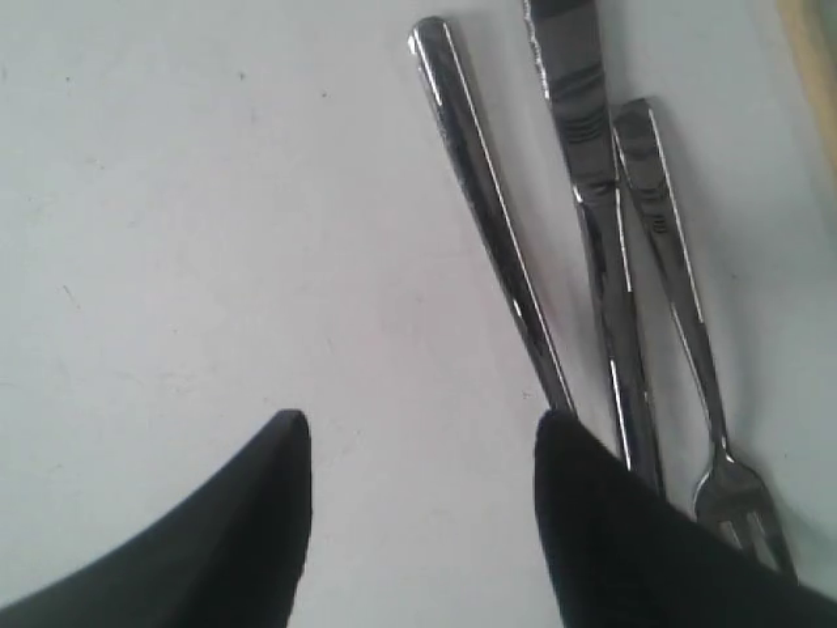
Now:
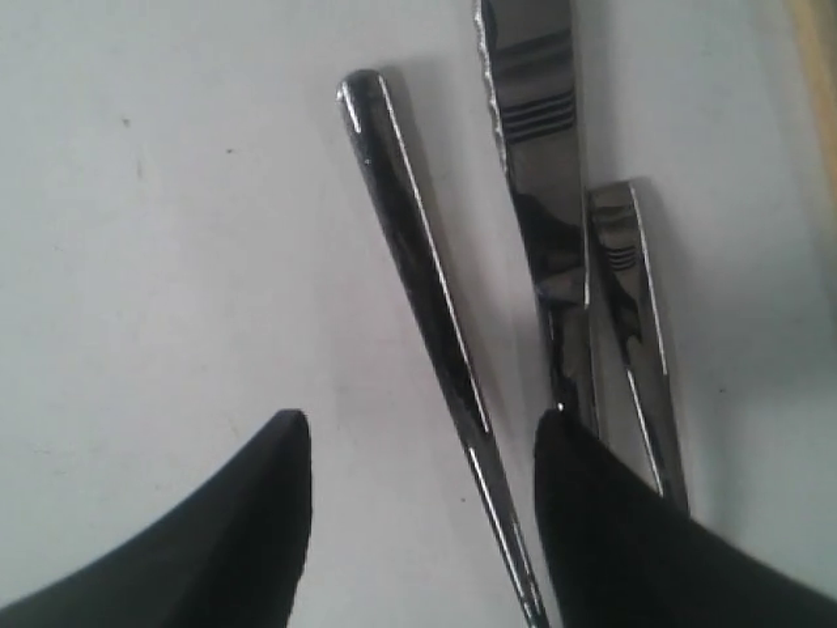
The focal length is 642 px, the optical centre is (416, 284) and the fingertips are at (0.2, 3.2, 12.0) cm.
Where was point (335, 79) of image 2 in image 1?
[407, 26]
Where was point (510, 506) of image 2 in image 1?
[565, 399]
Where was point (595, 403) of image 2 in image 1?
[630, 296]
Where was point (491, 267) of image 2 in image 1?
[537, 181]
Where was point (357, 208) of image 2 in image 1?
[427, 137]
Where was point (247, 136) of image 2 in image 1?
[336, 80]
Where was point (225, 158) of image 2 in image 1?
[318, 102]
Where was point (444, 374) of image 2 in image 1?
[503, 278]
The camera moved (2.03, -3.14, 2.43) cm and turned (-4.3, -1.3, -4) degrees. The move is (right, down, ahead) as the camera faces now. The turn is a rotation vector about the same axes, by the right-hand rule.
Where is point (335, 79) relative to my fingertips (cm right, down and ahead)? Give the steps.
Match in image 1: (407, 26)
Lens distortion: small
Without the rotation = (407, 26) rotated by (4.3, 1.3, 4) degrees = (442, -31)
Parallax in y = -31 - 79 = -110 px
Pixels from centre = -31 - 284 = -315 px
Depth = (focal length * move down - pixels from centre * move ahead) / parallax = (642 * (-3.14) - (-315) * 2.43) / (-110) = (-2015.88 - (-765.45)) / (-110) = -1250.43 / (-110) = 11.4 cm
Right of the camera = (x - centre x) * depth / focal length = (335 - 416) * 11.4 / 642 = -1.4 cm
Down from the camera = (y - centre y) * depth / focal length = (79 - 284) * 11.4 / 642 = -3.6 cm
Offset = (right, down, depth) - fingertips = (-1.4, -3.6, 11.4) - (0.2, 3.2, 12.0) = (-1.6, -6.8, -0.6) cm
Is that point where the fingertips would close? no
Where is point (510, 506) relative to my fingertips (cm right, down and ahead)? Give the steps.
Match in image 1: (565, 399)
Lens distortion: small
Without the rotation = (565, 399) rotated by (4.3, 1.3, 4) degrees = (572, 361)
Parallax in y = 361 - 506 = -145 px
Pixels from centre = 361 - 284 = 77 px
Depth = (focal length * move down - pixels from centre * move ahead) / parallax = (642 * (-3.14) - 77 * 2.43) / (-145) = (-2015.88 - 187.11) / (-145) = -2202.99 / (-145) = 15.2 cm
Right of the camera = (x - centre x) * depth / focal length = (510 - 416) * 15.2 / 642 = 2.2 cm
Down from the camera = (y - centre y) * depth / focal length = (506 - 284) * 15.2 / 642 = 5.3 cm
Offset = (right, down, depth) - fingertips = (2.2, 5.3, 15.2) - (0.2, 3.2, 12.0) = (2.0, 2.1, 3.2) cm
Is that point where the fingertips would close? no
